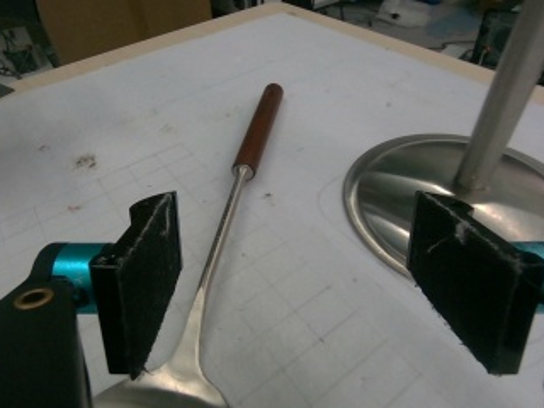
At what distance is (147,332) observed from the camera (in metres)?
0.08

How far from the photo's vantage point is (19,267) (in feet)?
0.72

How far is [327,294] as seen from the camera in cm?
19.9

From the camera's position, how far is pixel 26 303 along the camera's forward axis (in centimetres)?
6.3

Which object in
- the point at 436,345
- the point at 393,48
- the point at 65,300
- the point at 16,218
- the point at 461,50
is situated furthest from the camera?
the point at 461,50

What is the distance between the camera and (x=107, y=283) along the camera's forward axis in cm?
6.7

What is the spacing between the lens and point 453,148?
27.3cm

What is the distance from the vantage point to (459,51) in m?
1.58

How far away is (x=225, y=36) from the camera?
1.571 ft

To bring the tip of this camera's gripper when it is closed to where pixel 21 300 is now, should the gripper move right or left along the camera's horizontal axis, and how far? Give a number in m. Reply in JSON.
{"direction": "left", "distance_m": 0.048}

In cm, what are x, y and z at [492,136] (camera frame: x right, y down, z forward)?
(11.6, -3.6, 19.9)

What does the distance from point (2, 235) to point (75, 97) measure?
0.19m

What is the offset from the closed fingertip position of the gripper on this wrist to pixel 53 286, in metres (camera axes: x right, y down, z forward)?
(-0.044, 0.009, -0.046)

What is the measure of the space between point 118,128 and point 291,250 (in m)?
0.21

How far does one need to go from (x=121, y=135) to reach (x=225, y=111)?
0.313 feet

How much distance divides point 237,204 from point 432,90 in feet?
0.73

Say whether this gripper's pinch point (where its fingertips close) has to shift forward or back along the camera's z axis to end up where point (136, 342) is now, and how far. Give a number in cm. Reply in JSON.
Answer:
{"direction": "back", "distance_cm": 4.0}

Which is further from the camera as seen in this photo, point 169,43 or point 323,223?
point 169,43

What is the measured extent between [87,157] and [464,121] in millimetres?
313

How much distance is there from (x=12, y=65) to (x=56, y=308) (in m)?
2.28

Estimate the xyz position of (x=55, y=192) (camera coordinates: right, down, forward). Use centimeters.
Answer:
(-16.3, -0.8, 27.0)

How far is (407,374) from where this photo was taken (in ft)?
0.55

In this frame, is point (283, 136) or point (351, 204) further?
point (283, 136)

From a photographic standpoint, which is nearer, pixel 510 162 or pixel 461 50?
pixel 510 162

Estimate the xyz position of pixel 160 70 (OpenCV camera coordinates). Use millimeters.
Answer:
(-127, -152, 415)

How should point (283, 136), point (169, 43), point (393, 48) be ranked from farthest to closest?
point (169, 43) > point (393, 48) > point (283, 136)

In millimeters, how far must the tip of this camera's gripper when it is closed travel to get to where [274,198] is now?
143
